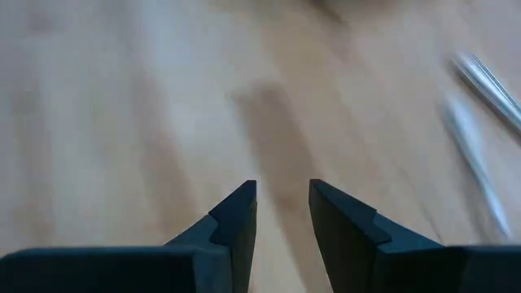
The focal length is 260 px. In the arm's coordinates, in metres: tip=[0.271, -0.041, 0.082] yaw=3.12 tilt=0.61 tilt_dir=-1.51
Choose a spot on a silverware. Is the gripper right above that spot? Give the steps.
Silverware: pixel (476, 74)
Where the gripper would land: (281, 201)
Error right in the image ≈ 0.166 m
Error up in the image ≈ 0.104 m
Image right, in the arm's axes = (cos(yaw), sin(yaw)) = (cos(3.12), sin(3.12)) = (-1.000, 0.022)
Image up, in the arm's axes = (-sin(yaw), cos(yaw)) = (-0.022, -1.000)
Move = error right · image right + error up · image up = 0.166 · (-1.000, 0.022) + 0.104 · (-0.022, -1.000) = (-0.168, -0.100) m
New position = tip + move = (0.271, -0.041) + (-0.168, -0.100) = (0.103, -0.141) m
Distance to move = √((-0.168)² + (-0.100)²) = 0.196 m
Lined up (within 0.02 m)? 0.196 ≥ 0.02, so no
